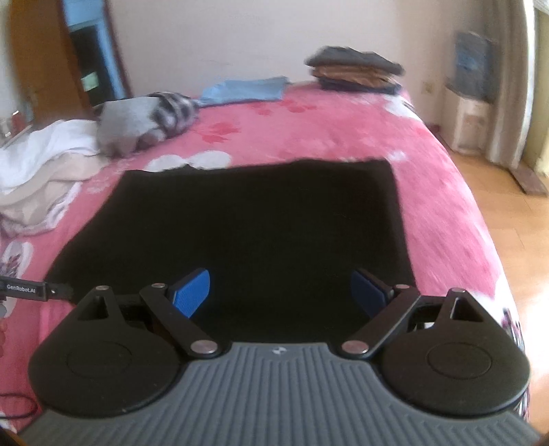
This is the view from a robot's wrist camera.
The spot at x=315, y=125 — depth?
Answer: Approximately 19.7in
Now find how far the spot at x=288, y=255 is from the spot at x=315, y=125.
Answer: Approximately 13.2in
quick check: the spot at x=288, y=255 or the spot at x=97, y=141 closer to cam?
Answer: The spot at x=288, y=255
As seen in the photo, which lies farther from the camera: the spot at x=169, y=230 or the spot at x=299, y=14?
Answer: The spot at x=299, y=14
